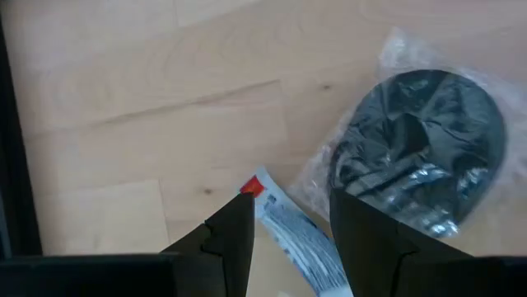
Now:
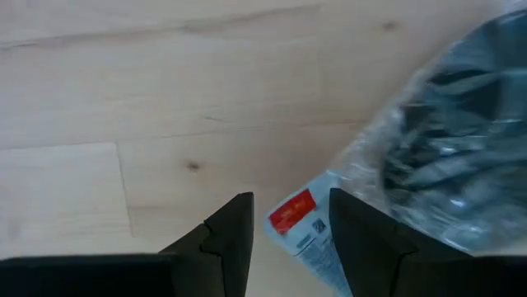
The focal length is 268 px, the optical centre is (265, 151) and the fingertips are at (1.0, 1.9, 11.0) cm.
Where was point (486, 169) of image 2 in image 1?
[392, 181]
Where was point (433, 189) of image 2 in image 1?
[363, 195]
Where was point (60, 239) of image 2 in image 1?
[124, 246]
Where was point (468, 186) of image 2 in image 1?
[383, 193]
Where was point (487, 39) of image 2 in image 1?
[377, 96]
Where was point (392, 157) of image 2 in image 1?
[331, 177]
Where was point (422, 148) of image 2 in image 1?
[348, 168]
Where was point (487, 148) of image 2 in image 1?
[391, 167]
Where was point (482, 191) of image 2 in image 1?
[393, 196]
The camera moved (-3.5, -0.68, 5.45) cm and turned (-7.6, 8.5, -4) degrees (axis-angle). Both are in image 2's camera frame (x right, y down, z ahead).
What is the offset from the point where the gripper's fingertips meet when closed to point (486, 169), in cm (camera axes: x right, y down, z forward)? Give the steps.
Same point in image 1: (392, 181)
Lens distortion: small
With the camera's turn undone = (392, 181) rotated by (7.6, -8.5, 4) degrees = (344, 152)
Shift in x = 344 − 486 = -142 px
Pixels from centre = 344 − 265 = 79 px
Depth = (focal length × move right − pixels from centre × move ahead) ÷ shift = (268 × (-3.5) − 79 × 5.45) ÷ (-142) = (-938 − 430.55) ÷ (-142) = -1368.55 ÷ (-142) = 9.6 cm
Right of the camera ≈ 8.1 cm
Down from the camera ≈ 0.7 cm
From the fingertips = (right, down, depth) − fingertips = (8.1, 0.7, 9.6) − (1.0, 1.9, 11.0) = (7.1, -1.2, -1.4) cm
If I closed now, would that point be between the fingertips? no
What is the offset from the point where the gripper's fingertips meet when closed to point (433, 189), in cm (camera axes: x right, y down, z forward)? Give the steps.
Same point in image 1: (363, 195)
Lens distortion: small
With the camera's turn undone = (363, 195) rotated by (7.6, -8.5, 4) degrees = (317, 163)
Shift in x = 317 − 433 = -116 px
Pixels from centre = 317 − 265 = 52 px
Depth = (focal length × move right − pixels from centre × move ahead) ÷ shift = (268 × (-3.5) − 52 × 5.45) ÷ (-116) = (-938 − 283.4) ÷ (-116) = -1221.4 ÷ (-116) = 10.5 cm
Right of the camera = (x − centre x) × depth ÷ focal length = (433 − 265) × 10.5 ÷ 268 = 6.6 cm
Down from the camera = (y − centre y) × depth ÷ focal length = (189 − 151) × 10.5 ÷ 268 = 1.5 cm
From the fingertips = (right, down, depth) − fingertips = (6.6, 1.5, 10.5) − (1.0, 1.9, 11.0) = (5.6, -0.4, -0.5) cm
If I closed now, would that point be between the fingertips? no
